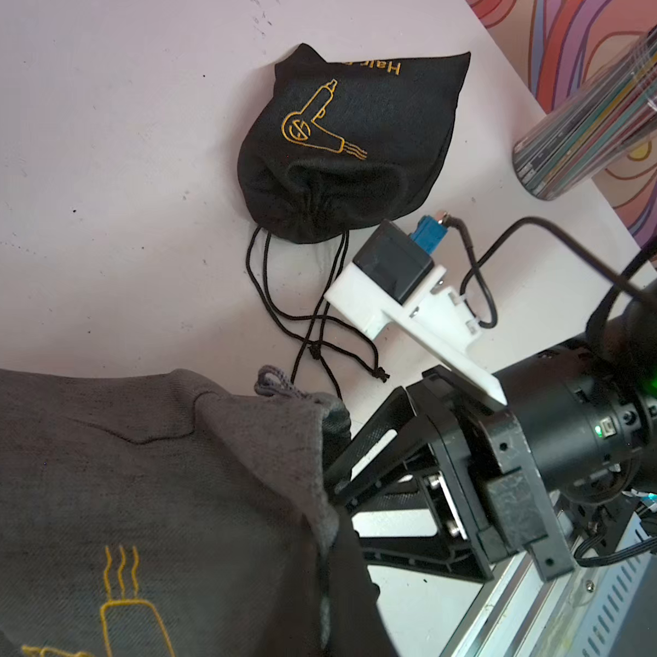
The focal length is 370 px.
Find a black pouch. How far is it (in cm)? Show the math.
Pixel: (343, 151)
Edge pixels: (244, 140), (446, 151)
Apparent size = sqrt((446 - 244)^2 + (151 - 140)^2) = 202 px
Real size: about 17.8 cm
Depth = focal length * real size / apparent size = 370 * 17.8 / 202 = 32.6 cm
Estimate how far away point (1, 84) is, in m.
0.281
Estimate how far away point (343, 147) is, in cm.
30.1
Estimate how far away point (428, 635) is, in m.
0.291
